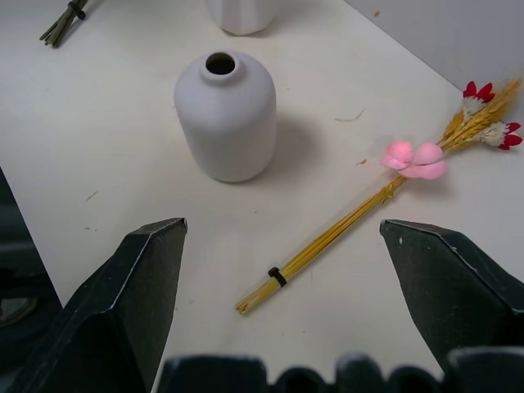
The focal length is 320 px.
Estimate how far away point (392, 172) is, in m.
0.264
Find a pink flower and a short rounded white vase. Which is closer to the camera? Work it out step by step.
Pink flower: pixel (424, 164), depth ~ 24.4 cm
Short rounded white vase: pixel (224, 92), depth ~ 19.3 cm
Compare the depths: 19.3 < 24.4
Closer to the camera: short rounded white vase
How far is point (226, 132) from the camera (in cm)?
20.3
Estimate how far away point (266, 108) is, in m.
0.211
